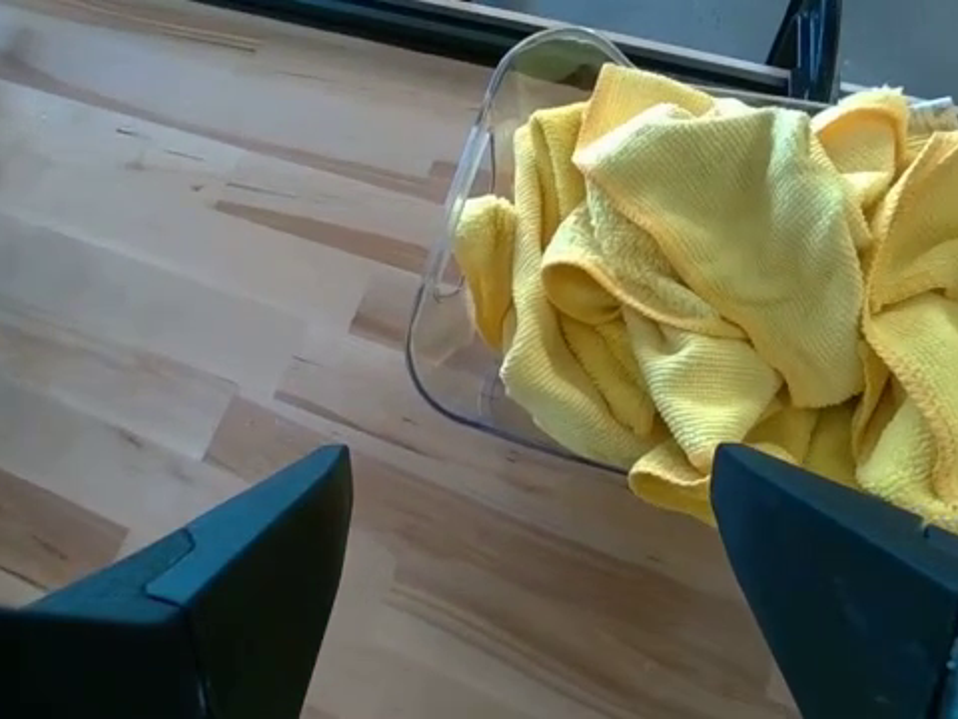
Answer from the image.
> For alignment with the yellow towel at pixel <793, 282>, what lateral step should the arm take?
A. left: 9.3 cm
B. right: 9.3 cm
B.
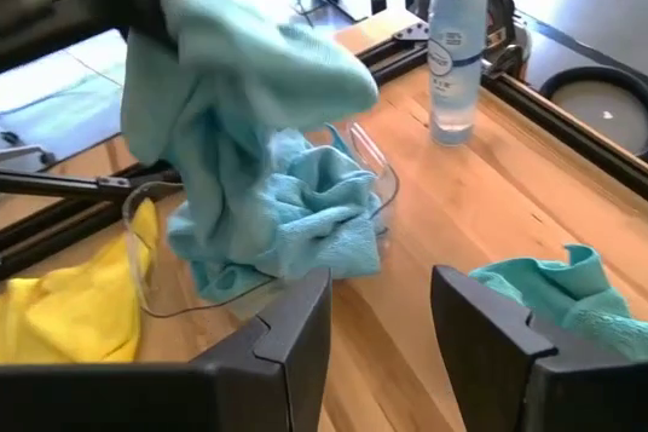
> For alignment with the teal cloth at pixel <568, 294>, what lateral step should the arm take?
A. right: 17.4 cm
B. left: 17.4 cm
A.
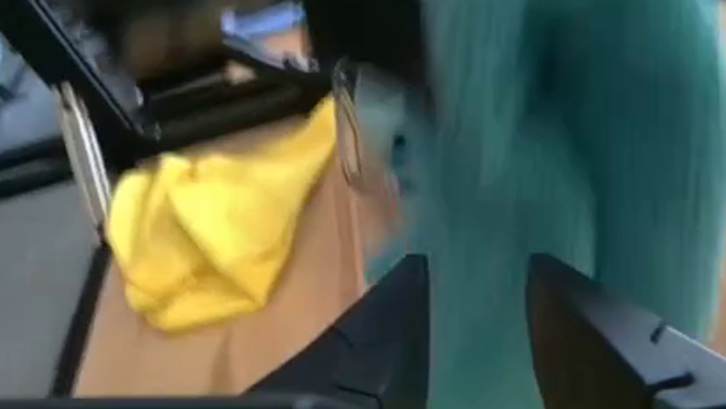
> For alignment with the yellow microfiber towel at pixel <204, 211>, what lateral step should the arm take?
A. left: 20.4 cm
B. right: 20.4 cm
A.
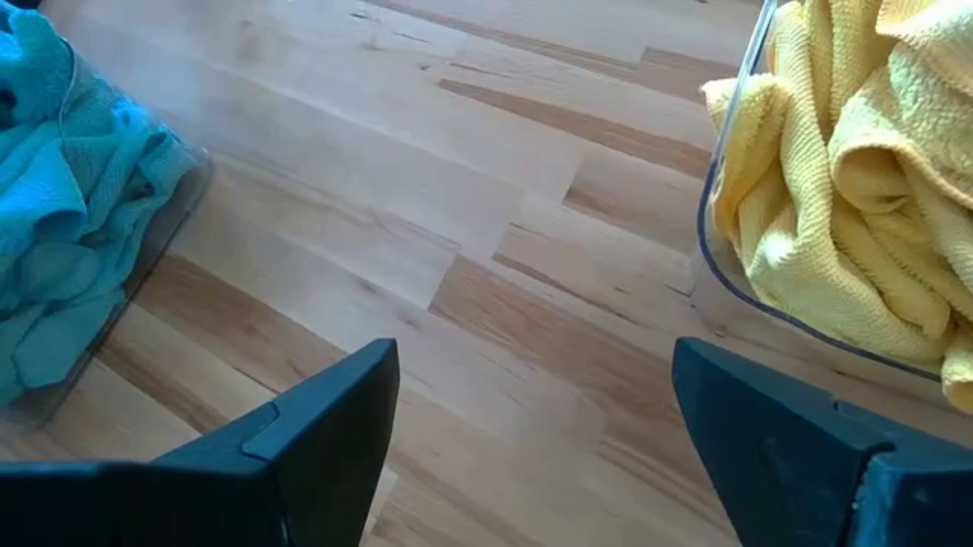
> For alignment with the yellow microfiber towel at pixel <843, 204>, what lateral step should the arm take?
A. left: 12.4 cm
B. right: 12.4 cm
B.
